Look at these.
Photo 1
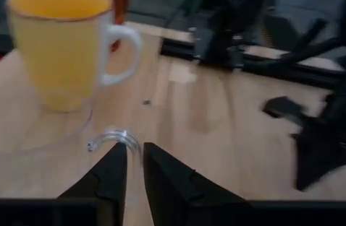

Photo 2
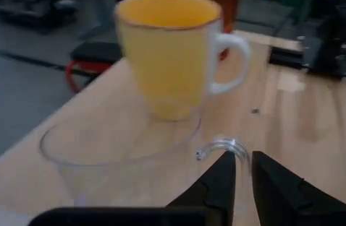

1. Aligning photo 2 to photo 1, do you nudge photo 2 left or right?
left
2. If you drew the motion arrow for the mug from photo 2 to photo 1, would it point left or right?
left
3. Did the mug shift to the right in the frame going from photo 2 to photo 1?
no
